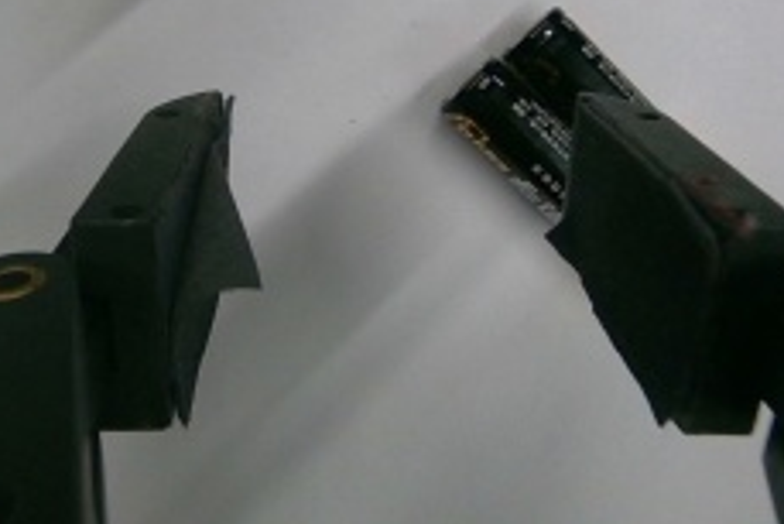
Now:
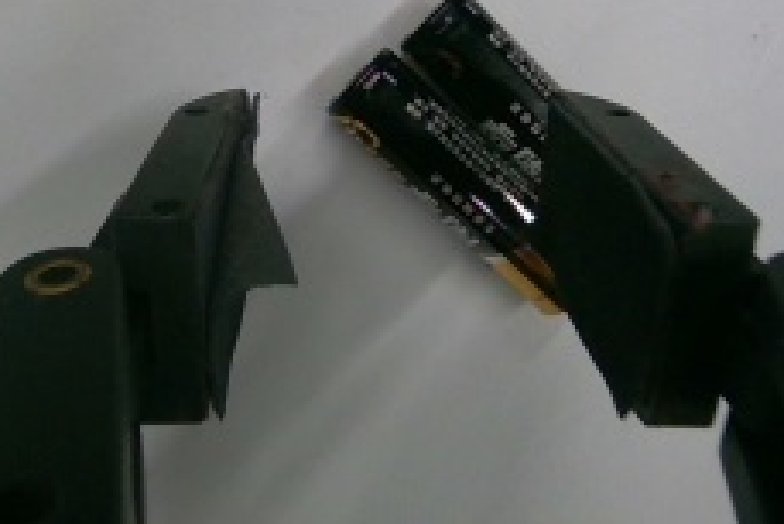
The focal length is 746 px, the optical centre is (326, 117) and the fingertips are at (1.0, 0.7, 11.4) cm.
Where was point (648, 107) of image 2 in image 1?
[707, 117]
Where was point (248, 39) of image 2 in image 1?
[370, 48]
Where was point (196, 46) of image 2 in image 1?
[325, 54]
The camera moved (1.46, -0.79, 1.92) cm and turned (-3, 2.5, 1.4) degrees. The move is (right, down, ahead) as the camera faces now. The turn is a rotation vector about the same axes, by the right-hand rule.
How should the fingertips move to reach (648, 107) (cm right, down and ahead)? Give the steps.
Same point in image 1: (707, 117)
Lens distortion: small
Corrected for the turn = (707, 117) rotated by (3, -2.5, -1.4) degrees = (667, 70)
Shift in y = 70 - 107 = -37 px
Pixels from centre = 70 - 117 = -47 px
Depth = (focal length * move down - pixels from centre * move ahead) / shift = (746 * (-0.79) - (-47) * 1.92) / (-37) = (-589.34 - (-90.24)) / (-37) = -499.1 / (-37) = 13.5 cm
Right of the camera = (x - centre x) * depth / focal length = (648 - 326) * 13.5 / 746 = 5.8 cm
Down from the camera = (y - centre y) * depth / focal length = (107 - 117) * 13.5 / 746 = -0.2 cm
Offset = (right, down, depth) - fingertips = (5.8, -0.2, 13.5) - (1.0, 0.7, 11.4) = (4.8, -0.9, 2.1) cm
Would closing now pinch that exact spot? no
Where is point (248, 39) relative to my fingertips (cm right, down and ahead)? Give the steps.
Same point in image 1: (370, 48)
Lens distortion: small
Corrected for the turn = (370, 48) rotated by (3, -2.5, -1.4) degrees = (335, 8)
Shift in x = 335 - 248 = 87 px
Pixels from centre = 335 - 326 = 9 px
Depth = (focal length * move right - pixels from centre * move ahead) / shift = (746 * 1.46 - 9 * 1.92) / 87 = (1089.16 - 17.28) / 87 = 1071.88 / 87 = 12.3 cm
Right of the camera = (x - centre x) * depth / focal length = (248 - 326) * 12.3 / 746 = -1.3 cm
Down from the camera = (y - centre y) * depth / focal length = (39 - 117) * 12.3 / 746 = -1.3 cm
Offset = (right, down, depth) - fingertips = (-1.3, -1.3, 12.3) - (1.0, 0.7, 11.4) = (-2.3, -2.0, 0.9) cm
Would closing now pinch that exact spot? no
